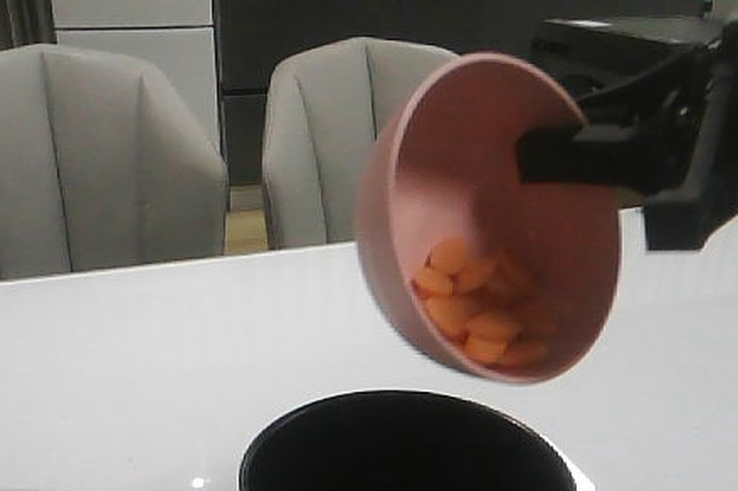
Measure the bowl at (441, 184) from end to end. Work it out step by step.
Real span: about 13.1 cm
Endpoints: (450, 366), (535, 68)
Apparent span = sqrt((535 - 450)^2 + (366 - 68)^2) = 310 px
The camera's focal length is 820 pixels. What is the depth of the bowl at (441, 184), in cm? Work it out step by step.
Distance = focal length * real span / apparent span = 820 * 13.1 / 310 = 34.7 cm
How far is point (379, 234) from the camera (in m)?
0.31
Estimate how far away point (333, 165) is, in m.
1.31
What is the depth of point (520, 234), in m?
0.38
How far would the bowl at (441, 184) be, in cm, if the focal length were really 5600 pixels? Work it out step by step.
Distance = focal length * real span / apparent span = 5600 * 13.1 / 310 = 236.6 cm
